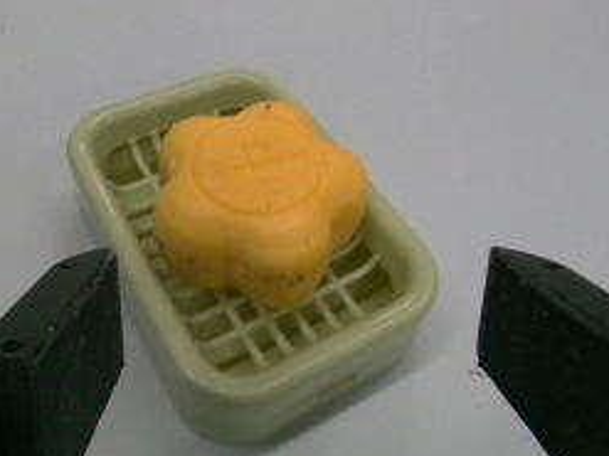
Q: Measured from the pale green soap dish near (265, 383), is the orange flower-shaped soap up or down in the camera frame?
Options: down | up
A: up
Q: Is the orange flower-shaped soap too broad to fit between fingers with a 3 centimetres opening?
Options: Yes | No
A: Yes
